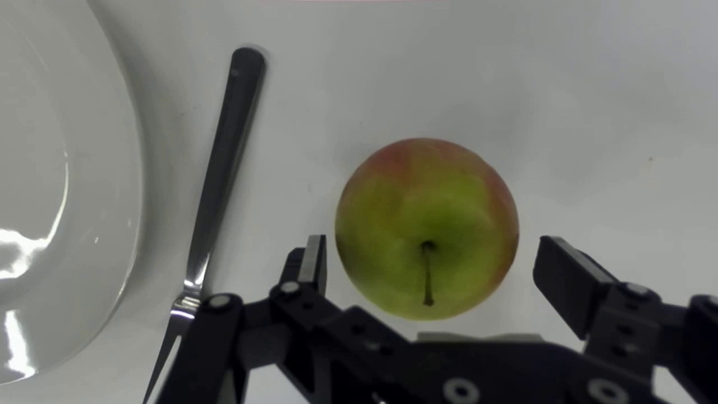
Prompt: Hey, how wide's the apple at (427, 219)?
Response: About 64 millimetres

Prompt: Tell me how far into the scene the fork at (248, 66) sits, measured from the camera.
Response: About 170 millimetres

